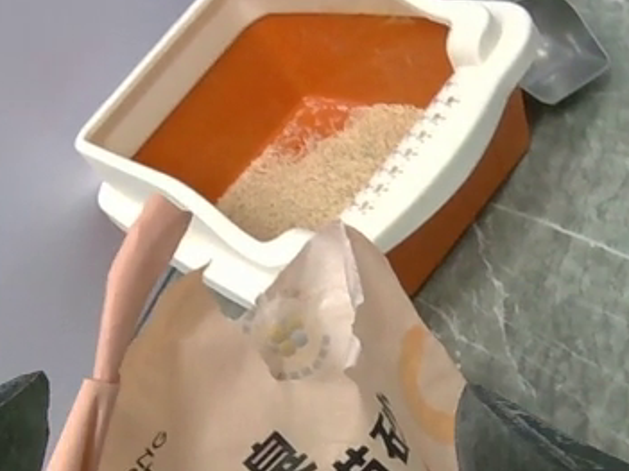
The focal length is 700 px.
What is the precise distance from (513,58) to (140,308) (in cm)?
34.6

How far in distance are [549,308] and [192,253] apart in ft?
0.845

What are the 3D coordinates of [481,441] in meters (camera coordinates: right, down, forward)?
(0.031, 0.038, 0.129)

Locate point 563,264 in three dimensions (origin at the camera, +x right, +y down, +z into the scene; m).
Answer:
(0.173, 0.021, 0.497)

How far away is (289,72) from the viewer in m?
0.772

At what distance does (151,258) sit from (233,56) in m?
0.554

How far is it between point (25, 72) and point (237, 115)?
0.219 metres

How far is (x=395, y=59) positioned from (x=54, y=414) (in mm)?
467

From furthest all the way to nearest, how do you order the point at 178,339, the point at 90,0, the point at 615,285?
the point at 90,0 > the point at 615,285 > the point at 178,339

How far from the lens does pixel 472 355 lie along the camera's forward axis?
48.9 cm

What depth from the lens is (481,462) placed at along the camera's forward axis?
5.04 inches

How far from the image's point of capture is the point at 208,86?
29.22 inches

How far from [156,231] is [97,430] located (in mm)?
66

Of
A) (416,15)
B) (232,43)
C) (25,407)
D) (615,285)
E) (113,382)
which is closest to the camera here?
(25,407)

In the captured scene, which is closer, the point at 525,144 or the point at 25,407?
the point at 25,407

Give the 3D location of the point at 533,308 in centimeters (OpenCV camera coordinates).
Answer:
(15.0, 5.1, 48.6)

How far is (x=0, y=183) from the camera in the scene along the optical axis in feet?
2.071

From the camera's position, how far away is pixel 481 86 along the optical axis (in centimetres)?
48.3

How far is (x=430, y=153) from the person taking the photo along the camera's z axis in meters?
0.470

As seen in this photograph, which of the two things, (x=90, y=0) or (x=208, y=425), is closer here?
(x=208, y=425)

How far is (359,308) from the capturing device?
0.954 feet

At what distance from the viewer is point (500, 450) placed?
118 mm

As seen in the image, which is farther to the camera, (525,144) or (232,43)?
(232,43)
